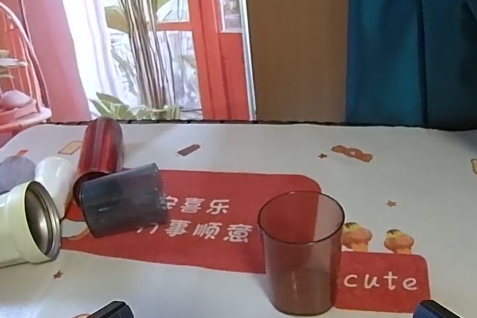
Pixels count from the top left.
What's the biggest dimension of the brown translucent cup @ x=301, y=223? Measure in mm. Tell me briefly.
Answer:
close to 107 mm
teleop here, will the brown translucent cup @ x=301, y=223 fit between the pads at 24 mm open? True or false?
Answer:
false
